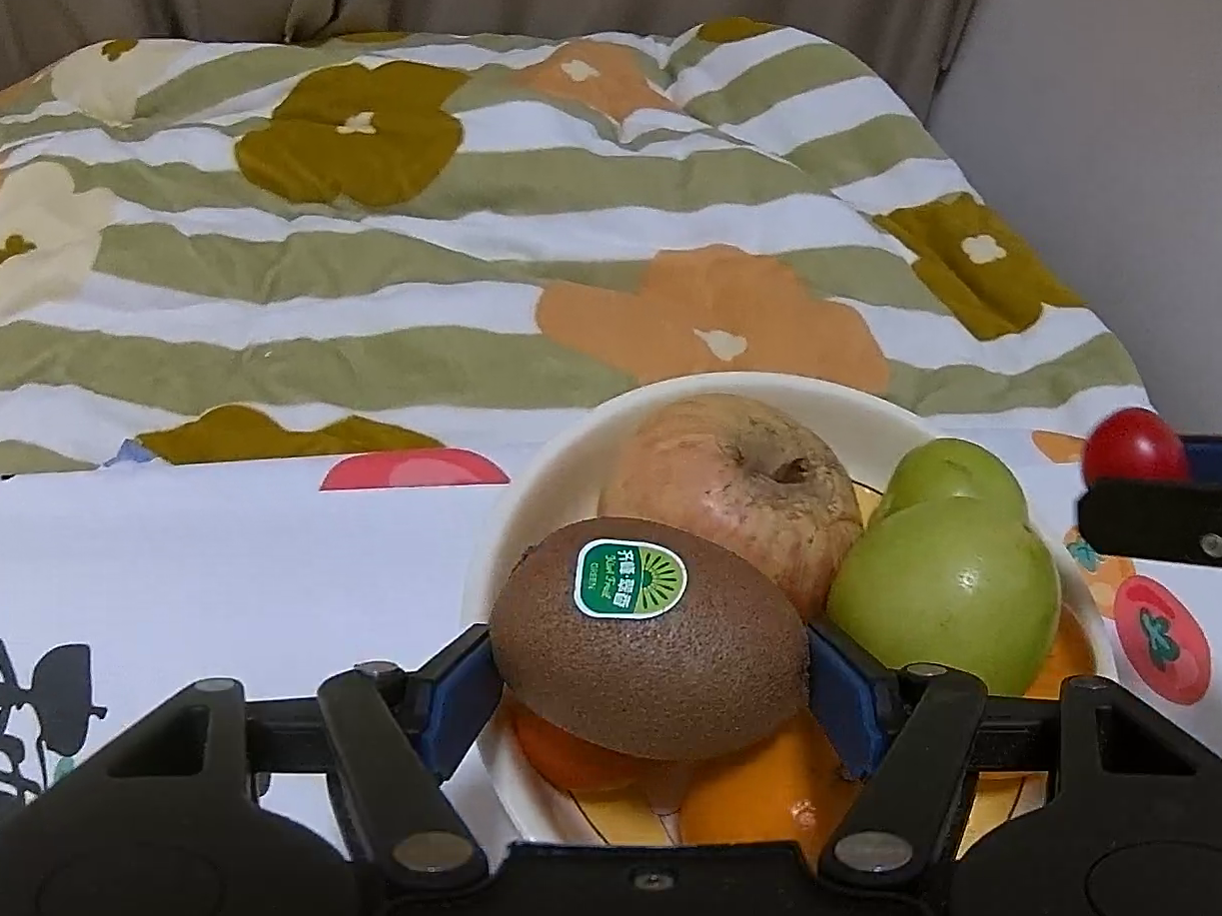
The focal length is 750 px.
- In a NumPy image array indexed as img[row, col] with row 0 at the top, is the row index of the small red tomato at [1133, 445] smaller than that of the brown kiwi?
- yes
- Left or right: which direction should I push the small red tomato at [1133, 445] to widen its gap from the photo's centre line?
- right
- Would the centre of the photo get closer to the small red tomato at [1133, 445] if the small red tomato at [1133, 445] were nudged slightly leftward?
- yes
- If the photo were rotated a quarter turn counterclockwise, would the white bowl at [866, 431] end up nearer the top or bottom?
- top
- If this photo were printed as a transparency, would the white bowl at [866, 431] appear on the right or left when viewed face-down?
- left
